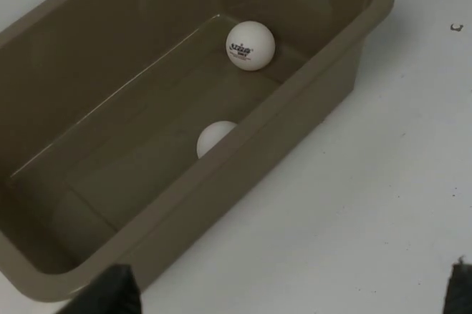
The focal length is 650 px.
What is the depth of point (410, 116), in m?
0.493
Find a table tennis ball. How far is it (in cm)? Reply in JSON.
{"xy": [249, 42], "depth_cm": 51.0}
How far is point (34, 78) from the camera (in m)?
0.485
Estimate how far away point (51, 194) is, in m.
0.489
